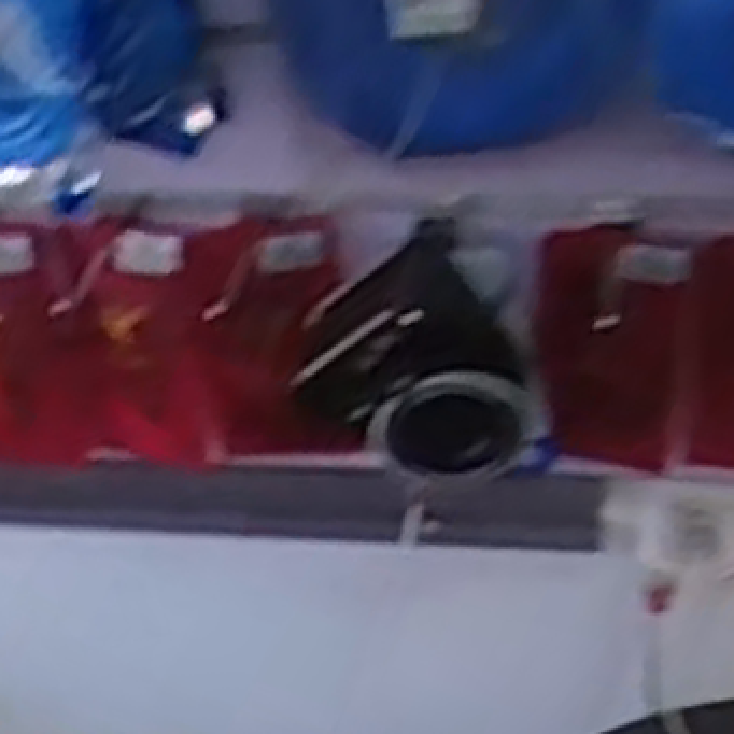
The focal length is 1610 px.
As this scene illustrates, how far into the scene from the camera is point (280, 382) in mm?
979

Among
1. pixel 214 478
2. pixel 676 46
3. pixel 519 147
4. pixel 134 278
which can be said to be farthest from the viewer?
pixel 214 478

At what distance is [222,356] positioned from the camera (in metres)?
0.967

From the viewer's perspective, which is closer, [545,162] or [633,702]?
[545,162]

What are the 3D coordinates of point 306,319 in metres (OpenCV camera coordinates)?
(-0.035, -0.027, 0.943)

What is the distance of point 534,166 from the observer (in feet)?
2.808

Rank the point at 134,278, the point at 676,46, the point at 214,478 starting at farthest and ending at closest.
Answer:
the point at 214,478 → the point at 134,278 → the point at 676,46

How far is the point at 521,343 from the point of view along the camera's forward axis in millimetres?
910

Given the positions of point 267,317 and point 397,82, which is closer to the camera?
point 397,82

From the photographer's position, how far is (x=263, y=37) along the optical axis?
825mm

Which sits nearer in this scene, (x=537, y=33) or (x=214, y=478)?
(x=537, y=33)

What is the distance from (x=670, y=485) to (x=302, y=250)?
0.900 ft

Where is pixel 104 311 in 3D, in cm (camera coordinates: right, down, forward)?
(-15.2, -3.2, 95.4)

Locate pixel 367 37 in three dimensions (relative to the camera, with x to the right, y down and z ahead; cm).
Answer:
(0.0, -15.1, 75.6)

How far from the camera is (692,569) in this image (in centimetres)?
100.1

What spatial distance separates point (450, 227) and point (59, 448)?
31.2 centimetres

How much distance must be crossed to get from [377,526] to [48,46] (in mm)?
444

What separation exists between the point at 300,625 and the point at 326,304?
0.302 metres

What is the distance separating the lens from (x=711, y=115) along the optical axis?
76.6 centimetres

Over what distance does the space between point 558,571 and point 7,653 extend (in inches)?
17.12

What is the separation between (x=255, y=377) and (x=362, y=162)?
0.558 feet

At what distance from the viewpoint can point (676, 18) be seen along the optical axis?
72.8 centimetres

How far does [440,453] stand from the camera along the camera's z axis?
35.62 inches
